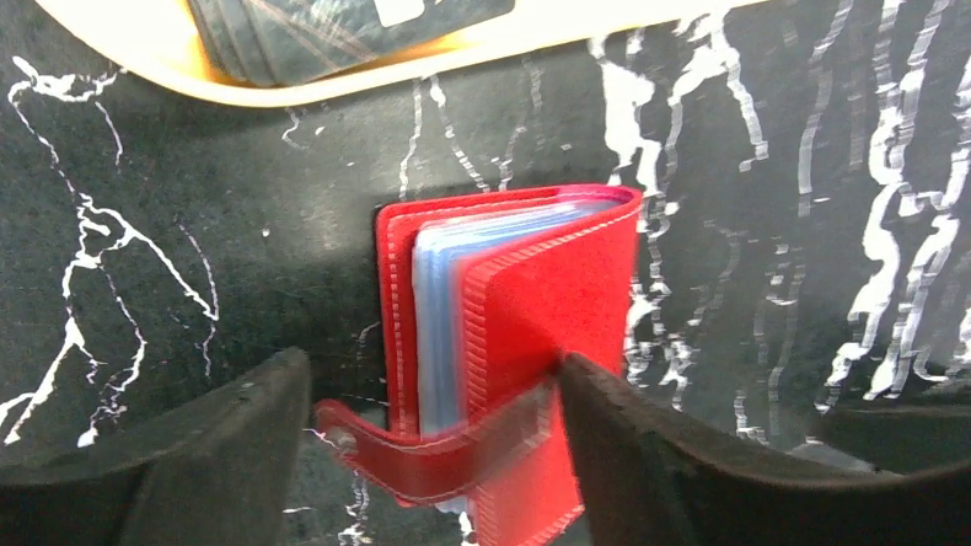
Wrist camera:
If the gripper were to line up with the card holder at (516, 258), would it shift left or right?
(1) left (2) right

(2)

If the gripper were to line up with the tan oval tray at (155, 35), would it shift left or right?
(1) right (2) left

(2)

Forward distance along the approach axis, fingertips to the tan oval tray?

2.0 cm

